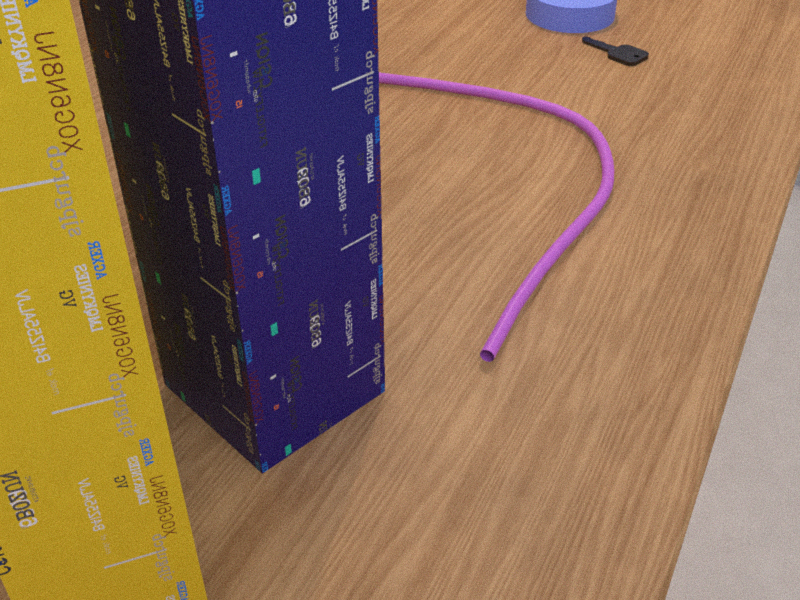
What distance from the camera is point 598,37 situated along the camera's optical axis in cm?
69.8

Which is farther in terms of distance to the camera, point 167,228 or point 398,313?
point 398,313

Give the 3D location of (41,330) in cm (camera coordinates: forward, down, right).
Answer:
(23.0, 0.7, -8.6)

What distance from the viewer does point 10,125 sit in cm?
19.7

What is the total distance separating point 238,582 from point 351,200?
143 millimetres

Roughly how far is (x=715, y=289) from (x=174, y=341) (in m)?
0.261

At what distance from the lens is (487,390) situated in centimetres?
41.7

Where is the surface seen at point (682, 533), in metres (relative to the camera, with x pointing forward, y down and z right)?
(0.360, 0.088, 0.106)

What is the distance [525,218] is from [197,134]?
263 mm

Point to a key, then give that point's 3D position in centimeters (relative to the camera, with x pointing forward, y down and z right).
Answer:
(619, 52), at (67.1, -17.4, 15.4)

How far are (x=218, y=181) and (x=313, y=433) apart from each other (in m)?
0.136

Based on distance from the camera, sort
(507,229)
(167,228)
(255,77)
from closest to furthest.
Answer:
1. (255,77)
2. (167,228)
3. (507,229)

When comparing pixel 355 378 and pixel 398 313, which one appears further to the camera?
pixel 398 313

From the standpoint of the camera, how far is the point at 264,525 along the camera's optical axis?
1.188ft

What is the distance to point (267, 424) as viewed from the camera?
368 mm

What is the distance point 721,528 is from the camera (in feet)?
4.163

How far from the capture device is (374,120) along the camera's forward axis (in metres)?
0.331

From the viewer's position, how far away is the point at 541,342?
442mm
